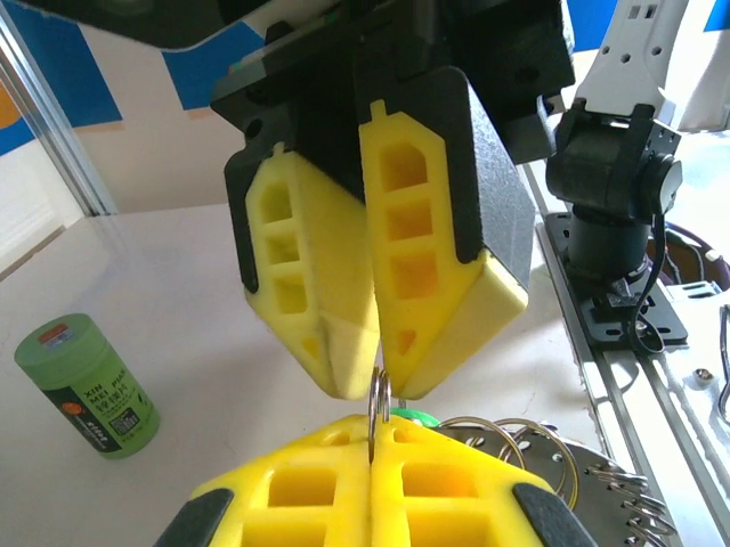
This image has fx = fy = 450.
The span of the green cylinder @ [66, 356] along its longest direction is 115 millimeters.
